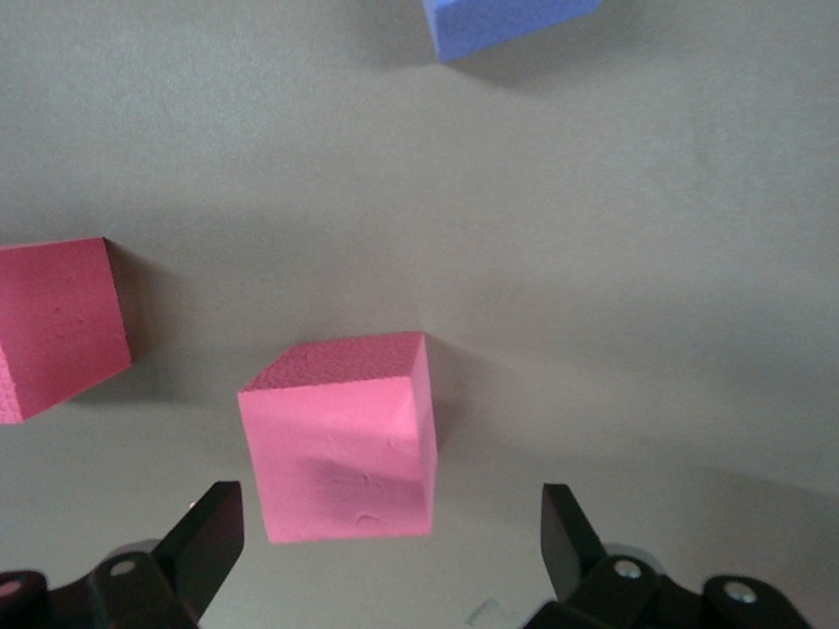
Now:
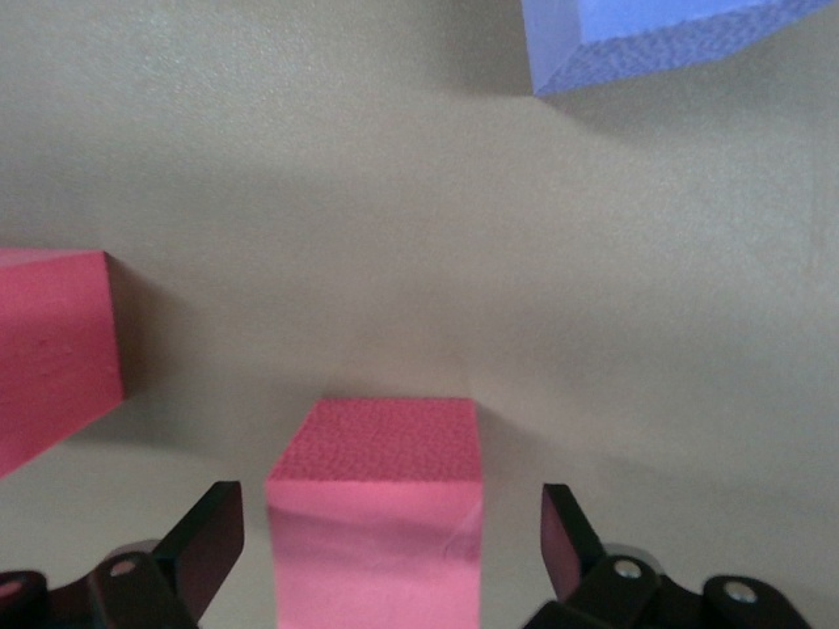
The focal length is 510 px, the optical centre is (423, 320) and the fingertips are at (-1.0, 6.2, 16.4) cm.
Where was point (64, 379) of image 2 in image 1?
[79, 341]
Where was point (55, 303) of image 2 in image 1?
[65, 279]
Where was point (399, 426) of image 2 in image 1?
[354, 352]
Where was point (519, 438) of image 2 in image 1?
[469, 362]
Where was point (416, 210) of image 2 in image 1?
[354, 171]
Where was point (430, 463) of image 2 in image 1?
[372, 369]
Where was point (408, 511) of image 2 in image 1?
[354, 407]
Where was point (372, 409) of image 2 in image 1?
[336, 345]
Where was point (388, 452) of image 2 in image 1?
[340, 367]
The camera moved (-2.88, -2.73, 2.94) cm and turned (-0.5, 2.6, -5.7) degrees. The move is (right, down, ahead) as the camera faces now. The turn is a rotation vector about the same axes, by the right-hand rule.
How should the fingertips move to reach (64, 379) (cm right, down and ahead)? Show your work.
Same point in image 1: (79, 341)
Lens distortion: small
With the camera's turn undone = (79, 341) rotated by (0.5, -2.6, 5.7) degrees = (44, 301)
Parallax in y = 301 - 379 = -78 px
Pixels from centre = 301 - 320 = -19 px
Depth = (focal length * move down - pixels from centre * move ahead) / parallax = (510 * (-2.73) - (-19) * 2.94) / (-78) = (-1392.3 - (-55.86)) / (-78) = -1336.44 / (-78) = 17.1 cm
Right of the camera ≈ -12.2 cm
Down from the camera ≈ 2.0 cm
From the fingertips = (right, down, depth) - fingertips = (-12.2, 2.0, 17.1) - (-1.0, 6.2, 16.4) = (-11.2, -4.2, 0.7) cm
Is that point where the fingertips would close? no
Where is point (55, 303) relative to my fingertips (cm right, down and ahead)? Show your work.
Same point in image 1: (65, 279)
Lens distortion: small
With the camera's turn undone = (65, 279) rotated by (0.5, -2.6, 5.7) degrees = (35, 235)
Parallax in y = 235 - 303 = -68 px
Pixels from centre = 235 - 320 = -85 px
Depth = (focal length * move down - pixels from centre * move ahead) / parallax = (510 * (-2.73) - (-85) * 2.94) / (-68) = (-1392.3 - (-249.9)) / (-68) = -1142.4 / (-68) = 16.8 cm
Right of the camera ≈ -12.3 cm
Down from the camera ≈ -0.6 cm
From the fingertips = (right, down, depth) - fingertips = (-12.3, -0.6, 16.8) - (-1.0, 6.2, 16.4) = (-11.3, -6.8, 0.4) cm
Is that point where the fingertips would close? no
